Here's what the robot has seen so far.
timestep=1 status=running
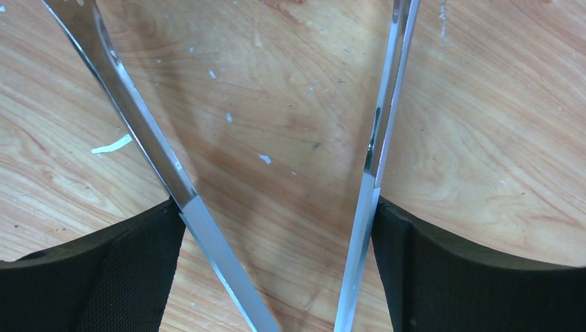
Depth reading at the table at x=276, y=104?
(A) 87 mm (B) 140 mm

B

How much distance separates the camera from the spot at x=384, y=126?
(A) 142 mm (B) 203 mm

A

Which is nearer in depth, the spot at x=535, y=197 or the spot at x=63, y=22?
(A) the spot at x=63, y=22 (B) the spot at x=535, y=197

A

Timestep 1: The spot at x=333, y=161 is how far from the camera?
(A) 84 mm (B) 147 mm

B

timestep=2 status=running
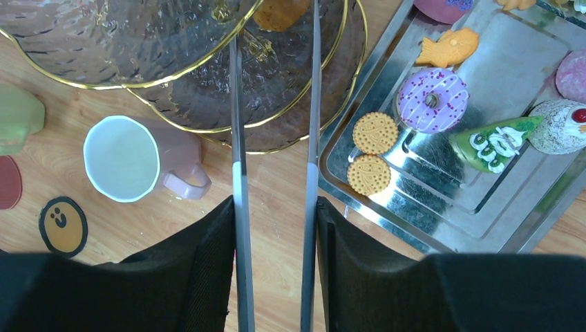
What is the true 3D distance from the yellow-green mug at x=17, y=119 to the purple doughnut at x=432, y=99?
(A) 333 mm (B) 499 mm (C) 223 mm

B

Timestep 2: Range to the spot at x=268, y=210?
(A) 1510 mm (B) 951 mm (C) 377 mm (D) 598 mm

C

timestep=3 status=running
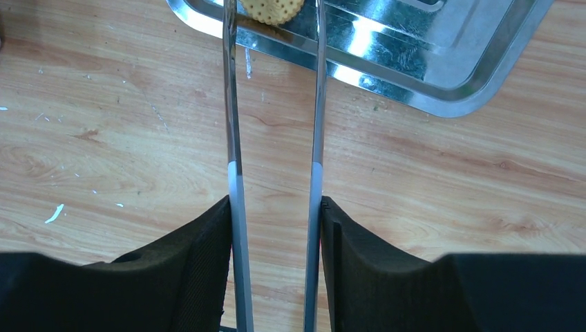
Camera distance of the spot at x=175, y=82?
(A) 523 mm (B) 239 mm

B

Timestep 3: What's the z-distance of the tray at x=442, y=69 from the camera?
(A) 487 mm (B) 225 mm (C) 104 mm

B

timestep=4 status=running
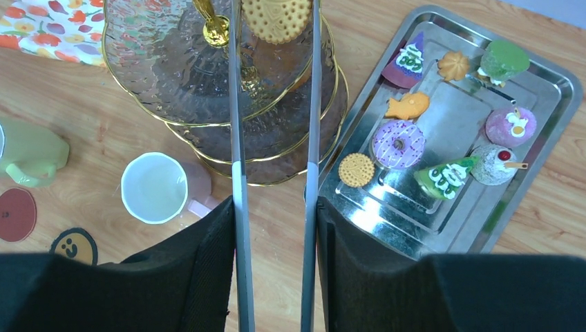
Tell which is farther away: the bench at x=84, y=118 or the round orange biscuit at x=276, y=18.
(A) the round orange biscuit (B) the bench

B

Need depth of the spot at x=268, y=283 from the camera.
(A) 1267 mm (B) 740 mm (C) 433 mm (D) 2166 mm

C

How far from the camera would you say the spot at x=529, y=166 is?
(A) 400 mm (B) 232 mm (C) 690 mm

A

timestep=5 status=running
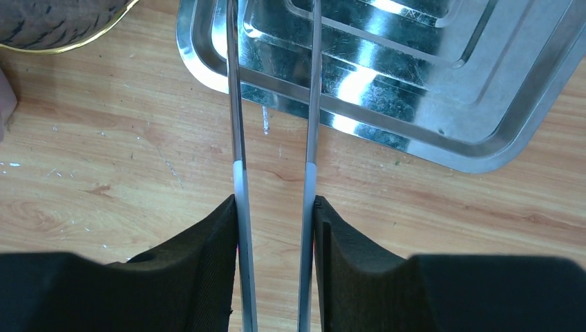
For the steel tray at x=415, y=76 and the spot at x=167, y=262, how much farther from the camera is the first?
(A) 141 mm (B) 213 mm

A

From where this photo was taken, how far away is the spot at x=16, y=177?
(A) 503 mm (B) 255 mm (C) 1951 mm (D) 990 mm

B

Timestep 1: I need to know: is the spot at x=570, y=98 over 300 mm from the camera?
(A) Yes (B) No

B

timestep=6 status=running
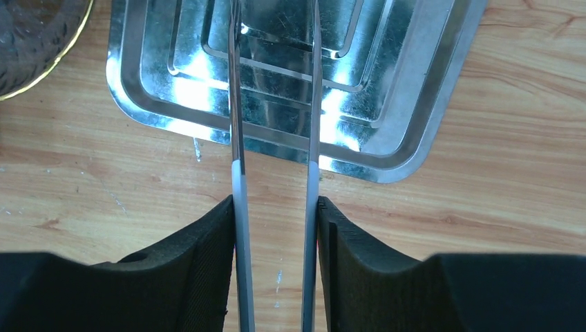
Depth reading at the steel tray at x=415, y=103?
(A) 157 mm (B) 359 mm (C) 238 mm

C

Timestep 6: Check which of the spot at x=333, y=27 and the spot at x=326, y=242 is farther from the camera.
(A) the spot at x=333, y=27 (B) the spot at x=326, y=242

A

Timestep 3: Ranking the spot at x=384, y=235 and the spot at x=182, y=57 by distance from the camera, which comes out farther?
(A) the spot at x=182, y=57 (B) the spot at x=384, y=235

B

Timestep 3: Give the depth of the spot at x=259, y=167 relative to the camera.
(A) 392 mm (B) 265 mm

B

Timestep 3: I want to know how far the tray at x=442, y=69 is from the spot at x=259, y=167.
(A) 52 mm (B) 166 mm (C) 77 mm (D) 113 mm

B

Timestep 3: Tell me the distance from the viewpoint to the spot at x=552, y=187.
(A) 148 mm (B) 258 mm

B

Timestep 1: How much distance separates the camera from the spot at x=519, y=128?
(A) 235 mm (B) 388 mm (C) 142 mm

C

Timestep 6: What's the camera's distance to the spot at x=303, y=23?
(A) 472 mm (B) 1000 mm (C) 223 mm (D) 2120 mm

C

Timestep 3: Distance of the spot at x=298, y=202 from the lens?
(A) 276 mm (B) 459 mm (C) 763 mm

A

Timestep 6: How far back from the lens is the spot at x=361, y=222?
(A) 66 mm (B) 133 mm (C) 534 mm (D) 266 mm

D

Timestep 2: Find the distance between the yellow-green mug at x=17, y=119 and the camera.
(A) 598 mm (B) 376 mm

B

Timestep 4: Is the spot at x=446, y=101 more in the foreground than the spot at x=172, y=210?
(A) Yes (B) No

B

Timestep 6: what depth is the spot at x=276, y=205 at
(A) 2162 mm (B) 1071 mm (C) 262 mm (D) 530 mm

C

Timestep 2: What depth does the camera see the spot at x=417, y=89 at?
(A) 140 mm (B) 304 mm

B

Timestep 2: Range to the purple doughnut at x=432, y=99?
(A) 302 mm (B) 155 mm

A

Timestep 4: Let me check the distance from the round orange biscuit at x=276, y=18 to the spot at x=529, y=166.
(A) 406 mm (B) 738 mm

A

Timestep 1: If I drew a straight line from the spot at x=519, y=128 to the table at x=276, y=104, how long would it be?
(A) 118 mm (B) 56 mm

A

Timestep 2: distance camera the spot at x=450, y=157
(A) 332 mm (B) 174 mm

A

